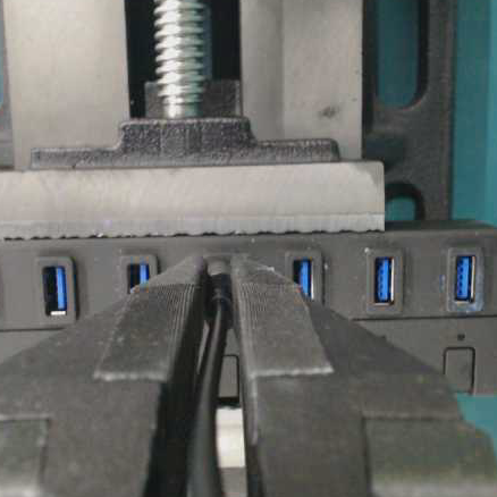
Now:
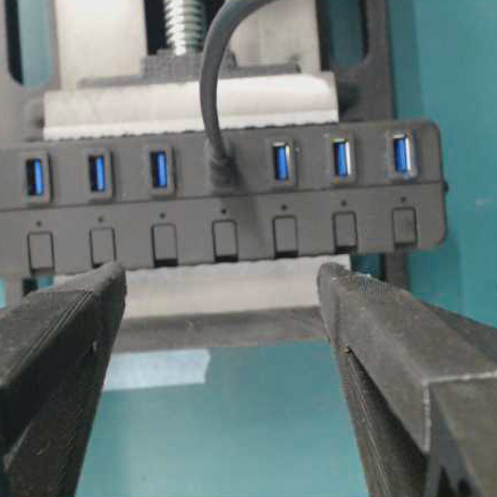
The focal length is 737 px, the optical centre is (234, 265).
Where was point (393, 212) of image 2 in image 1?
[445, 352]
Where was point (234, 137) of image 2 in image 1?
[242, 246]
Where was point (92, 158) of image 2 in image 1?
[49, 268]
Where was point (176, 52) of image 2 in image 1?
[168, 112]
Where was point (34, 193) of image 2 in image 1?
out of view
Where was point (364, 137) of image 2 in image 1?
[418, 253]
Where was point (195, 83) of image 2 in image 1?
[192, 170]
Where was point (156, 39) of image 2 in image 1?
[142, 66]
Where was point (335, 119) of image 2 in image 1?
[380, 226]
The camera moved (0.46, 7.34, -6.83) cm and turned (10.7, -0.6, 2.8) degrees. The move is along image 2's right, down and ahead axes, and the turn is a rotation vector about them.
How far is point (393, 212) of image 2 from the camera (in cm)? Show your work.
Match in image 1: (445, 352)
Lens distortion: small
Without the rotation = (445, 352) rotated by (-10.7, 0.6, -2.8) degrees = (470, 486)
Disparity in y = 486 - 212 = 274 px
Pixels from centre = 486 - 265 = 221 px
Depth = (focal length * move down - pixels from centre * move ahead) / disparity = (737 * 7.34 - 221 * (-6.83)) / 274 = (5409.58 - (-1509.43)) / 274 = 6919.01 / 274 = 25.3 cm
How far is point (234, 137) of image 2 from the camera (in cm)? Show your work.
Match in image 1: (242, 246)
Lens distortion: small
Without the rotation = (242, 246) rotated by (-10.7, 0.6, -2.8) degrees = (252, 384)
Disparity in y = 384 - 137 = 247 px
Pixels from centre = 384 - 265 = 119 px
Depth = (focal length * move down - pixels from centre * move ahead) / disparity = (737 * 7.34 - 119 * (-6.83)) / 247 = (5409.58 - (-812.77)) / 247 = 6222.35 / 247 = 25.2 cm
